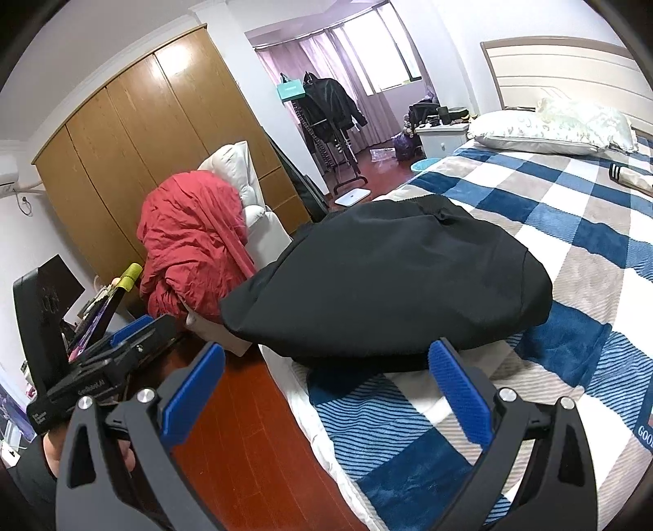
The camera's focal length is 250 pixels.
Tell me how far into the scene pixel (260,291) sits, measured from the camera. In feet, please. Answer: 1.5 feet
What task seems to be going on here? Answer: Handling or folding dark clothing
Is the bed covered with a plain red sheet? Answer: No, the bedding has a blue, white and grey checked pattern.
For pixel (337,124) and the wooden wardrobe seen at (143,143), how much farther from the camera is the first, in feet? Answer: 3.3 feet
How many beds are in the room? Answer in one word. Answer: One
